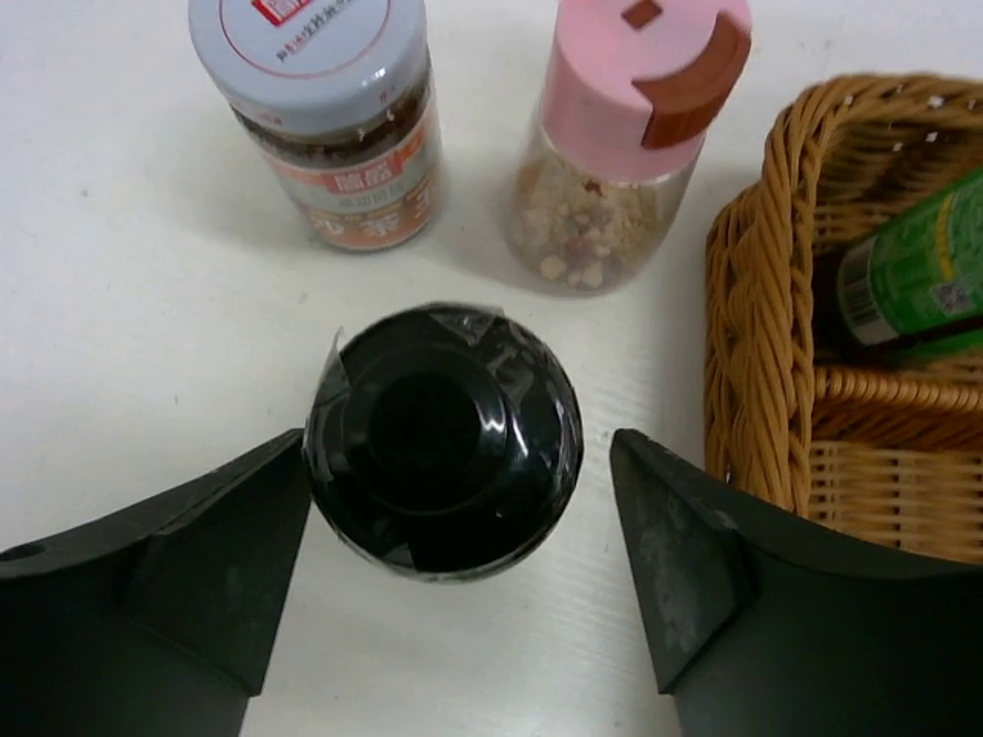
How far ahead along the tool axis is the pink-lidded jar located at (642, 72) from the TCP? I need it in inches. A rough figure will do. The pink-lidded jar located at (642, 72) is 2 inches ahead.
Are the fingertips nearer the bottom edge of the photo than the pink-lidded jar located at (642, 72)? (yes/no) Yes.
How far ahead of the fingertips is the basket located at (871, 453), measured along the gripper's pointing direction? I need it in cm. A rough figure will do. The basket located at (871, 453): 4 centimeters.
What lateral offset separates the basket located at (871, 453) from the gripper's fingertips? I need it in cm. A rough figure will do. Maybe 15 centimeters right.
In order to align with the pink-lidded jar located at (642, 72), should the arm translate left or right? Pretty sure it's right.
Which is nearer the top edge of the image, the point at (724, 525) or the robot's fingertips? The robot's fingertips are closer to the top edge than the point at (724, 525).
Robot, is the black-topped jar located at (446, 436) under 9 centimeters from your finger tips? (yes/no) Yes.
